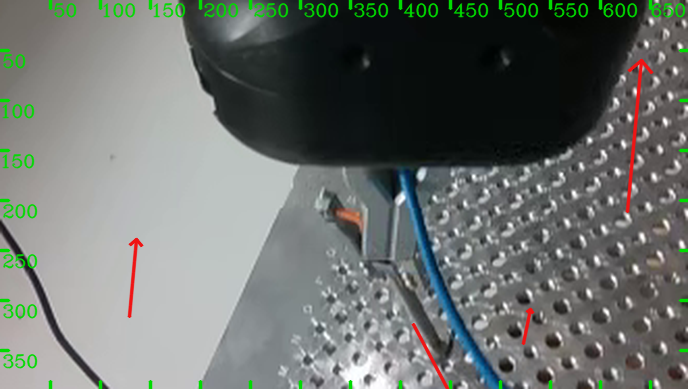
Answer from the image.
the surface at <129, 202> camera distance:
1.415 m.
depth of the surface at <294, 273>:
0.409 m.
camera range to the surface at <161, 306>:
1.259 m.
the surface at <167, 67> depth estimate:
1.614 m.
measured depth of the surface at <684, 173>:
0.366 m.
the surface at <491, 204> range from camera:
0.392 m.
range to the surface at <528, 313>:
0.352 m.
